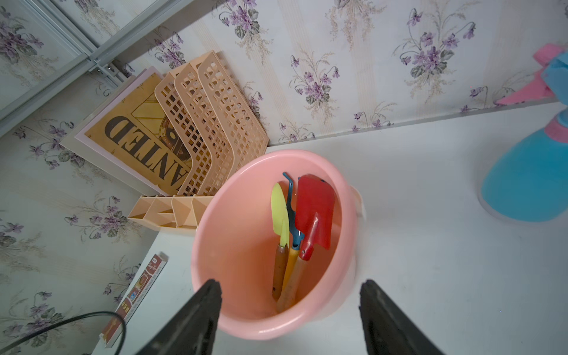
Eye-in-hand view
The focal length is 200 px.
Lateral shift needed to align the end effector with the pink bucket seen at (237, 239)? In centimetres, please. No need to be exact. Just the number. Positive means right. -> -8
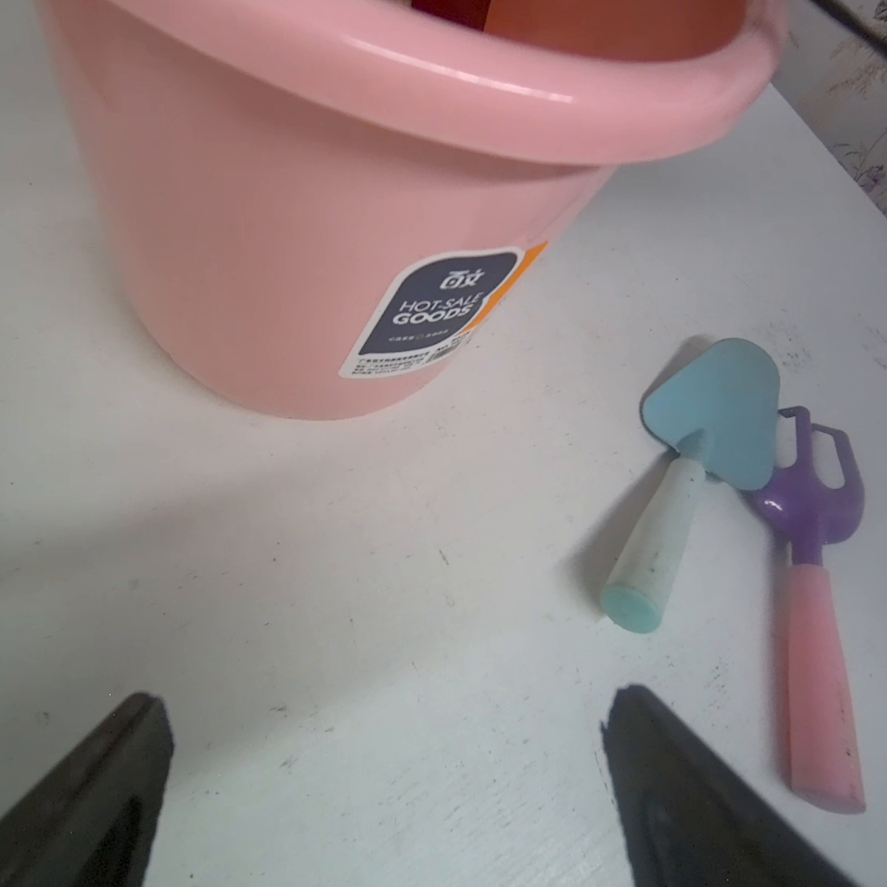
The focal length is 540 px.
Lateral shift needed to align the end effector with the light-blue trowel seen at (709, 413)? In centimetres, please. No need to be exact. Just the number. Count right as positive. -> 19
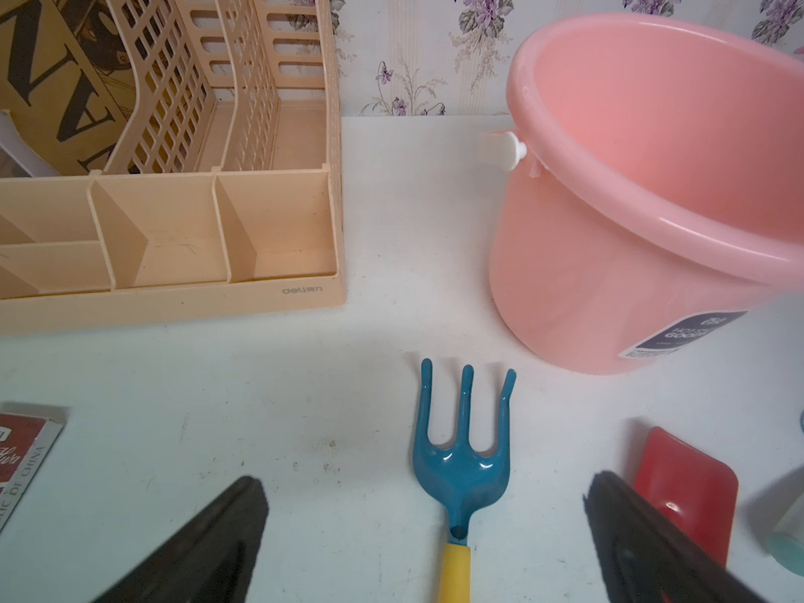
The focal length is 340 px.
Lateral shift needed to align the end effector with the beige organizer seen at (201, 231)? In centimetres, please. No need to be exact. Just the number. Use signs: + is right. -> -19
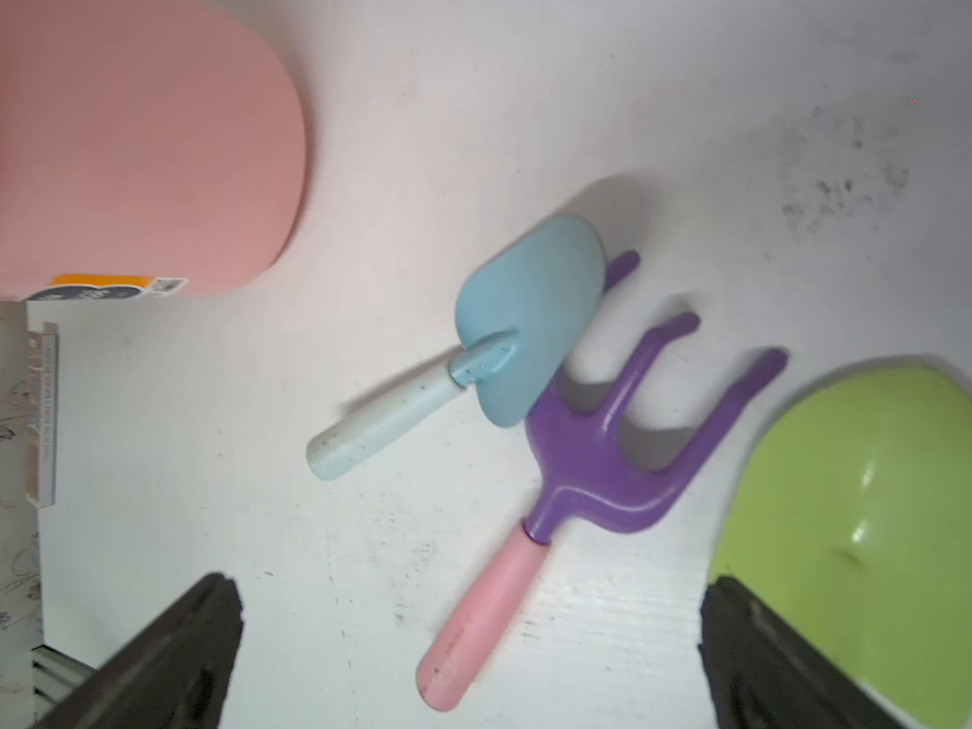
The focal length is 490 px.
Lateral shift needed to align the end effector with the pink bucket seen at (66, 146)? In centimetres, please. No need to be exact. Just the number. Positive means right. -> -16
